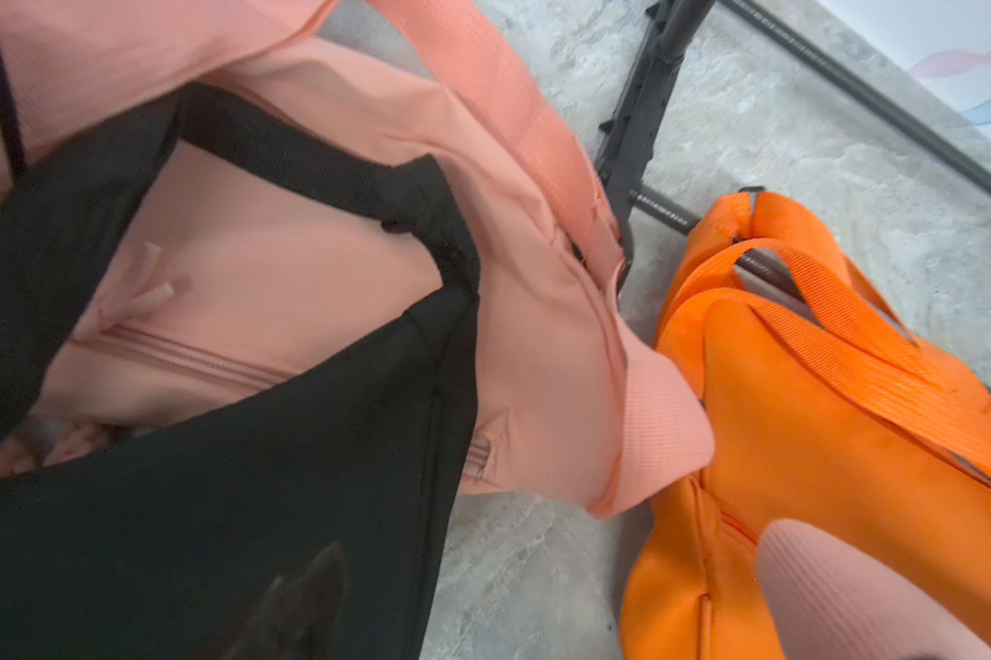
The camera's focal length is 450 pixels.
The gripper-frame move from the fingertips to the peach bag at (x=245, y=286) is twelve centimetres to the left, two centimetres up and nine centimetres forward.
